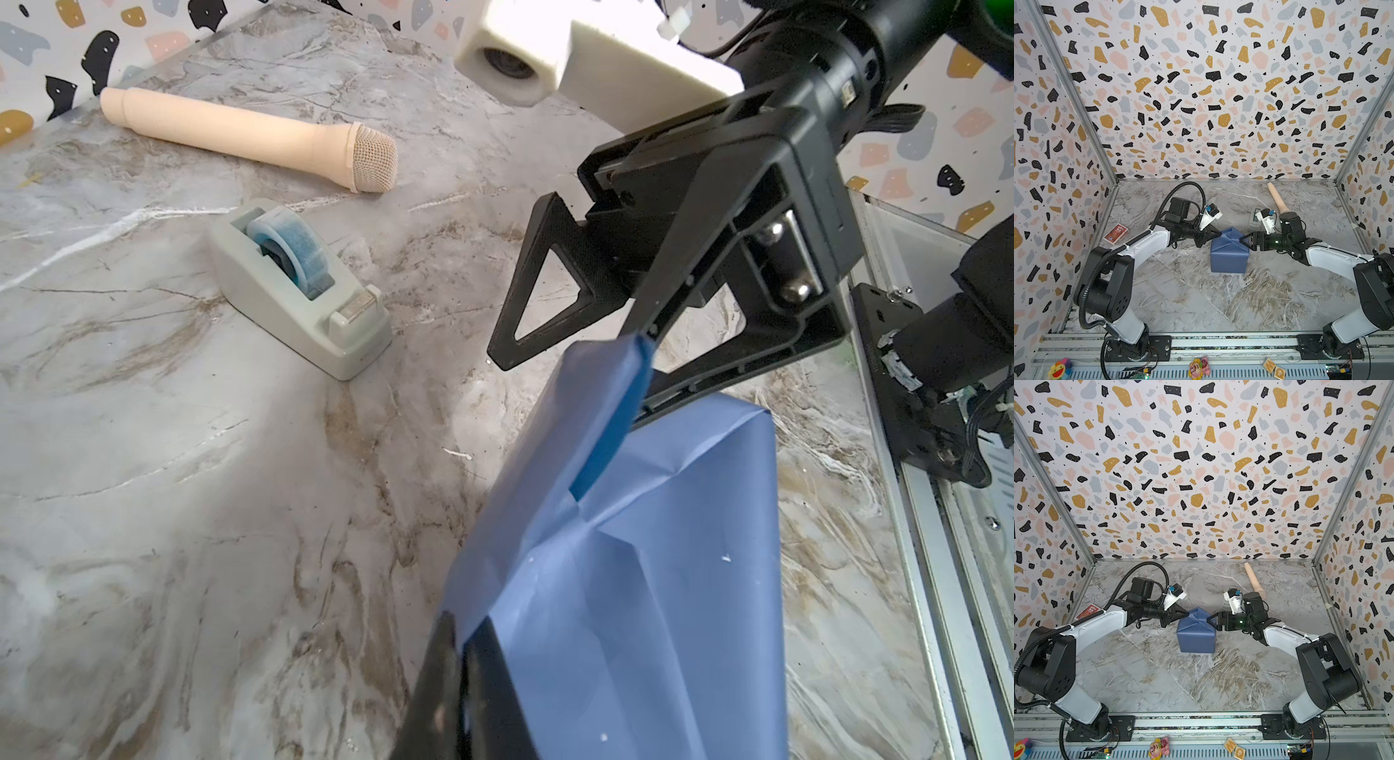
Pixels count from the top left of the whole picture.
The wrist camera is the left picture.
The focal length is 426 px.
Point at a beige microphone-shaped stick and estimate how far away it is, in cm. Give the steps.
Pixel: (243, 138)
Edge pixels: (106, 91), (396, 169)
Size in the image = √((396 - 106)² + (169 - 91)²) = 300 px
Actual size ≈ 23.5 cm
Depth = focal length · actual size / size in the image = 426 · 23.5 / 300 = 33.4 cm
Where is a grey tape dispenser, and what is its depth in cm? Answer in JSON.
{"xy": [297, 289], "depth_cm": 26.2}
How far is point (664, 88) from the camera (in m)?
0.145
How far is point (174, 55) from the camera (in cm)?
45.2
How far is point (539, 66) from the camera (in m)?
0.132
